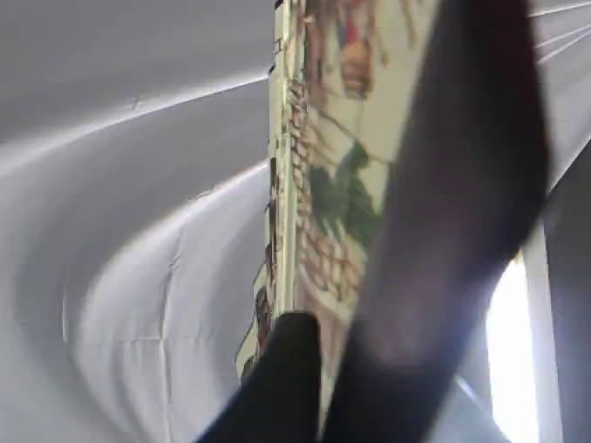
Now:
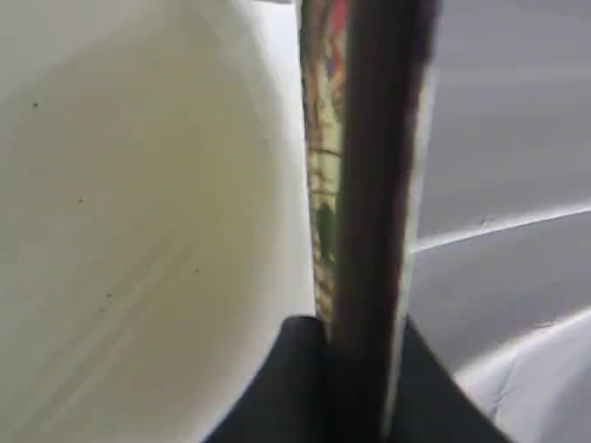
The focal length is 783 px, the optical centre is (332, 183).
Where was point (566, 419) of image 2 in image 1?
[228, 276]
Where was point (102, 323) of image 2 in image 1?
out of view
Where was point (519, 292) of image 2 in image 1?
[175, 166]
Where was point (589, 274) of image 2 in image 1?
[235, 144]
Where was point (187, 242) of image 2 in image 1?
out of view
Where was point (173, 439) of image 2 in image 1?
out of view
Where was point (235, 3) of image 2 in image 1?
out of view
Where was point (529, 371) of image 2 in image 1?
[192, 238]
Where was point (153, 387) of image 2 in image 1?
out of view
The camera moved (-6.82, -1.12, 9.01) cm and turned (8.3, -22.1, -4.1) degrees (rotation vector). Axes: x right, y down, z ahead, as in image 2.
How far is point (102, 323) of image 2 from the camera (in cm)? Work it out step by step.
Match in image 1: out of view, so can't triangulate
Depth by eye ≈ 27.5 cm
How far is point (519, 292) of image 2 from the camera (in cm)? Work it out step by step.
Match in image 1: (175, 166)
Lens distortion: small
Without the rotation = (175, 166) rotated by (-8.3, 22.1, 4.1) degrees = (479, 281)
Parallax in x = 479 − 519 = -40 px
Pixels from centre = 479 − 332 = 147 px
Depth = (focal length × move right − pixels from centre × move ahead) / parallax = (783 × (-6.82) − 147 × 9.01) / (-40) = (-5340.06 − 1324.47) / (-40) = -6664.53 / (-40) = 166.6 cm
